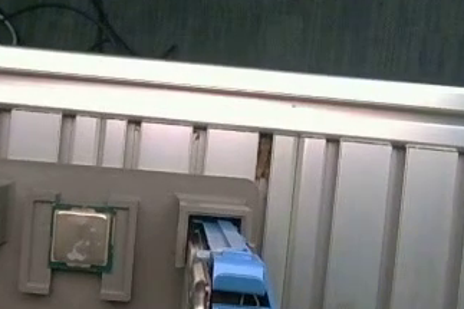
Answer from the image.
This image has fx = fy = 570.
Estimate the processor chip located at (81, 242)'s real width, not how big it looks in the image. No need to be exact.
3 cm
what depth is the processor chip located at (81, 242) at
a) 69 cm b) 32 cm
b
